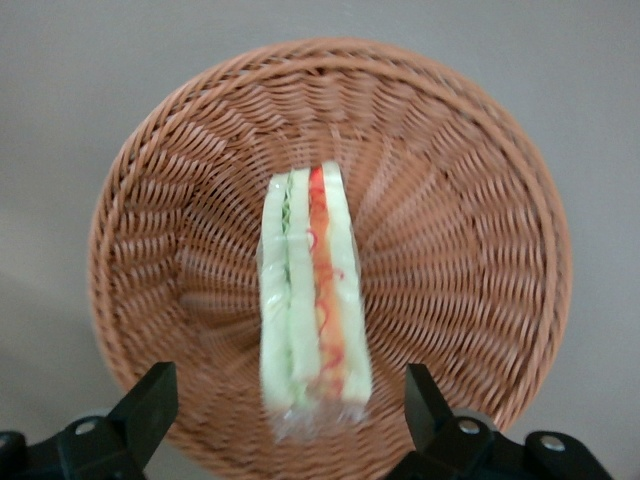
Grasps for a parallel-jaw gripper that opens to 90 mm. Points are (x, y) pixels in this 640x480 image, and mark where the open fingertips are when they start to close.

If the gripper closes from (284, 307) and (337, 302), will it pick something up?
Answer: No

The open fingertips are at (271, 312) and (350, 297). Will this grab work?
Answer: No

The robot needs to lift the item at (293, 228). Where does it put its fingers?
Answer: [[241, 313], [382, 296]]

